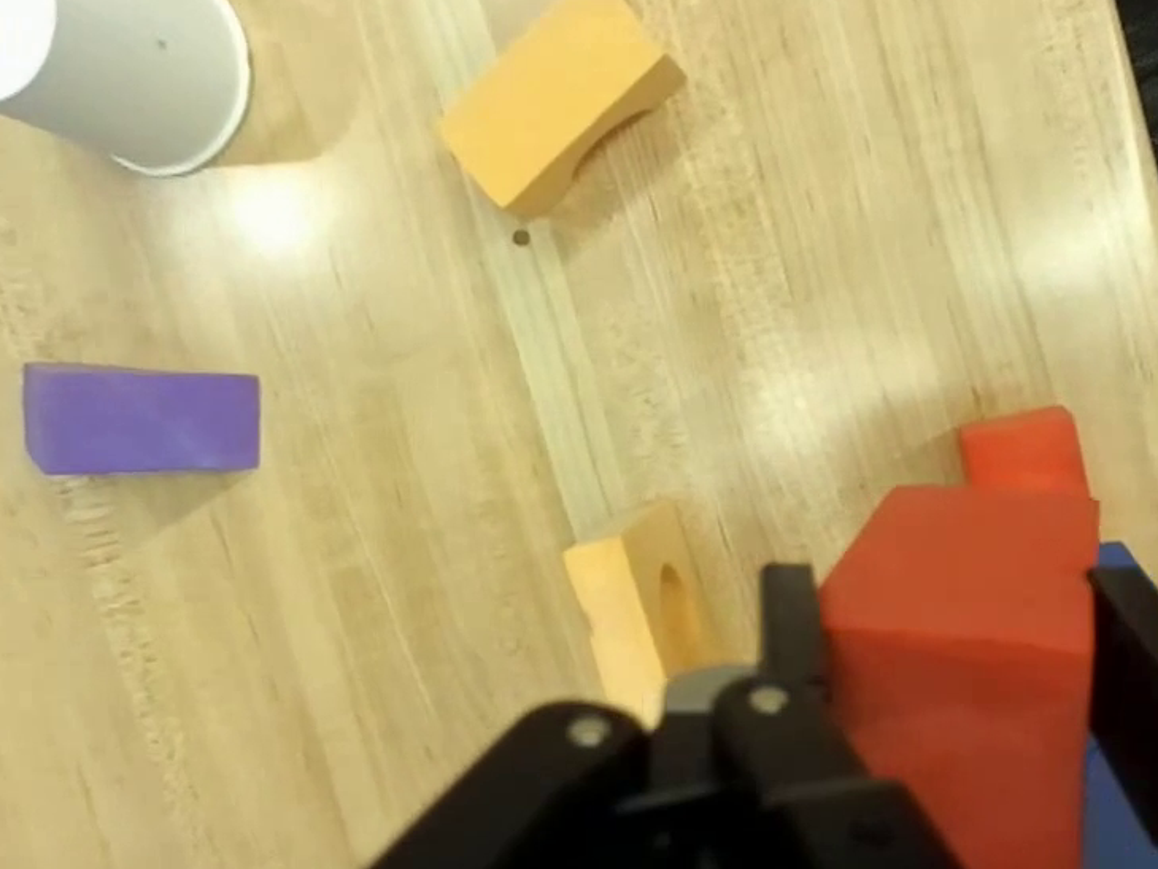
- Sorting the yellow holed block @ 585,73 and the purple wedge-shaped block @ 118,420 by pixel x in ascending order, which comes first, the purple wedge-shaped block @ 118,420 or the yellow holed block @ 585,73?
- the purple wedge-shaped block
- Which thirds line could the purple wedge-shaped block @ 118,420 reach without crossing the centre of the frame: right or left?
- left
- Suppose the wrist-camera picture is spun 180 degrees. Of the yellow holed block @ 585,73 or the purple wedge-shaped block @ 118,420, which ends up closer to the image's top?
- the purple wedge-shaped block
